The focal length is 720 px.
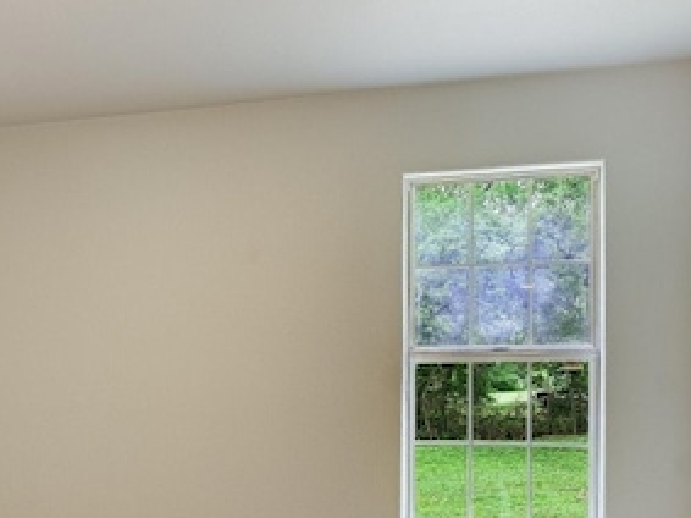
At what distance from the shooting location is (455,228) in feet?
10.3

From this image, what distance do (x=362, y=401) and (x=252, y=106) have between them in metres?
1.38

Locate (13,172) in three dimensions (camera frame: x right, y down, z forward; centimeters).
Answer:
(-160, -39, 356)

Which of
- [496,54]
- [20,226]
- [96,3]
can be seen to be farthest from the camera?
[20,226]

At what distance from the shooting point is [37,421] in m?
3.33

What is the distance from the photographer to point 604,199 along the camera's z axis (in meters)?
2.97

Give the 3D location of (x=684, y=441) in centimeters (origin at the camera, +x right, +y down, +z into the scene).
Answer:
(132, 72, 277)

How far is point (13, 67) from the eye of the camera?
294 cm

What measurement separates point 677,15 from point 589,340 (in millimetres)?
1177

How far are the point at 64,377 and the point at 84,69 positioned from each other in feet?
4.49

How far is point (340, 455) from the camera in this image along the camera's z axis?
9.86 ft

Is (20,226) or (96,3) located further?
(20,226)

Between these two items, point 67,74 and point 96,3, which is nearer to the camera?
point 96,3

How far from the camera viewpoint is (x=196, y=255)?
10.8ft

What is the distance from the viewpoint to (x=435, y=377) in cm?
304

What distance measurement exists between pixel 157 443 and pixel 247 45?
1.72 metres

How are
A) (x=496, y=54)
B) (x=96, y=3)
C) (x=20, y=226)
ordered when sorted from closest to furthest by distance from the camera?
(x=96, y=3)
(x=496, y=54)
(x=20, y=226)

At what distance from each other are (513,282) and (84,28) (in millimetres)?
1871

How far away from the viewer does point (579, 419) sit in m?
2.91

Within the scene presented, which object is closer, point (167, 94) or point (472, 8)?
point (472, 8)

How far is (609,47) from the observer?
2.89 meters

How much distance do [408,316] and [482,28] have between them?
112cm

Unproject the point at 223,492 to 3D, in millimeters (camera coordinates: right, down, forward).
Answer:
(-548, 1047, 3091)
